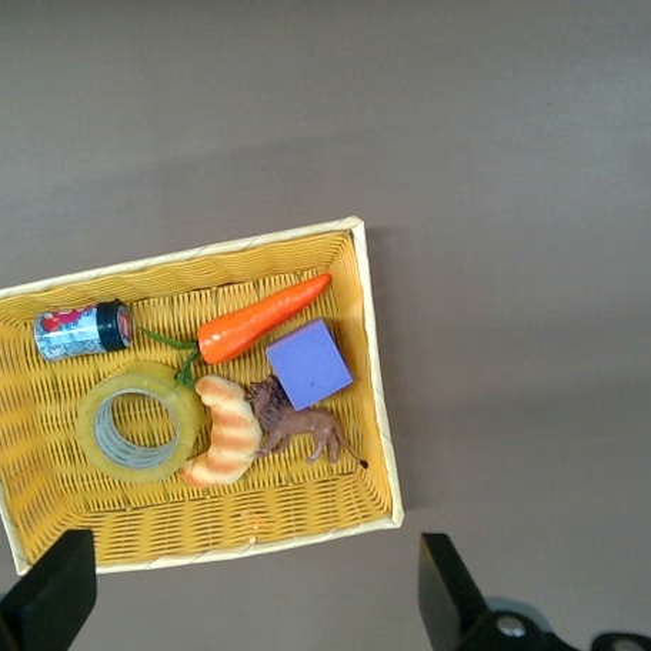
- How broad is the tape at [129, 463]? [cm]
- 12 centimeters
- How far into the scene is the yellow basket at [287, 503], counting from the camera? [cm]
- 57 centimeters
